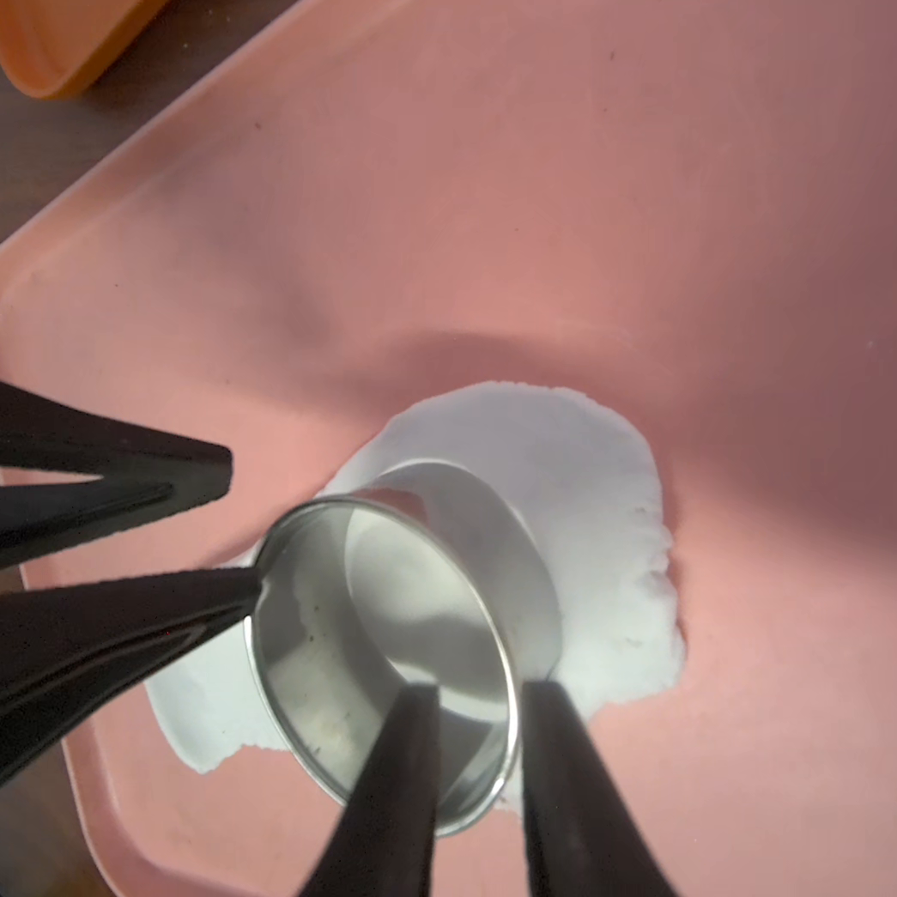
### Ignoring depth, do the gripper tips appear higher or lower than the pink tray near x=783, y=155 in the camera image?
In the camera image, the gripper tips appear lower than the pink tray near x=783, y=155.

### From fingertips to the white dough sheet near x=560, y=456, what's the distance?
My estimate: 6.9cm.

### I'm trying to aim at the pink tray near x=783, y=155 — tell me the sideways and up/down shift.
You'd go 7.1cm to the right and 7.3cm up.

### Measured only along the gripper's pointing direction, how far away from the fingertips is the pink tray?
Approx. 6.6cm.

